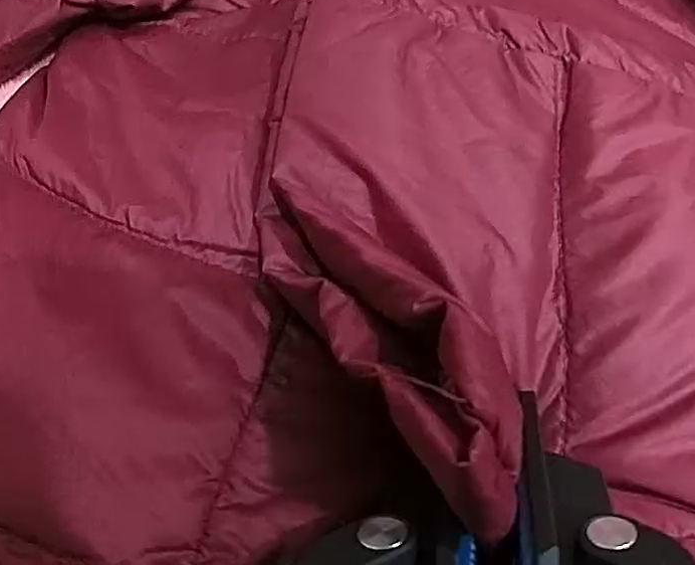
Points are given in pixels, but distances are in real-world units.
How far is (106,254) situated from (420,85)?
0.085m

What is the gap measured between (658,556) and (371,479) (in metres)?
0.047

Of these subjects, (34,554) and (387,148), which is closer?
(34,554)

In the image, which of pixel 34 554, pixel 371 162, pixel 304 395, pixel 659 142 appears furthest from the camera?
pixel 659 142

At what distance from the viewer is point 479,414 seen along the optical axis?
0.324 ft

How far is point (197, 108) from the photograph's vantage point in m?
0.132

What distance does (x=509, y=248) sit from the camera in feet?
0.411

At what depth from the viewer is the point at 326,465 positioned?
98 millimetres

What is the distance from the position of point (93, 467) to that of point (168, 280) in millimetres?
36

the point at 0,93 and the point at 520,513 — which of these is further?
the point at 0,93

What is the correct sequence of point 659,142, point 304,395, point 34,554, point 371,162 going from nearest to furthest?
point 34,554 → point 304,395 → point 371,162 → point 659,142

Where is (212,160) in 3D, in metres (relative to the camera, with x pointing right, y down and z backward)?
(-0.029, -0.025, -0.125)

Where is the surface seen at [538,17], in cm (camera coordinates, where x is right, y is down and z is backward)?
(5.7, -8.4, -17.4)

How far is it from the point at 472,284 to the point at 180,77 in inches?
3.23

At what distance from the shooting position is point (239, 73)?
13.9 cm

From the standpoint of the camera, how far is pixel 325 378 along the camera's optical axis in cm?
10.6

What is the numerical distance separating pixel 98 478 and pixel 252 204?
60 millimetres

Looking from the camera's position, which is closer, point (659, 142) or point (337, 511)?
point (337, 511)

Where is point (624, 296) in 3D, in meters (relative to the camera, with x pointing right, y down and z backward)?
(0.059, 0.003, -0.123)

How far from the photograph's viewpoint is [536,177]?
13.7 centimetres

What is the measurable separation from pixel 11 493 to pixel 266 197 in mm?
74

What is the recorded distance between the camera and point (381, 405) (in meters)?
0.105

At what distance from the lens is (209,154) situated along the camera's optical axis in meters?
0.126
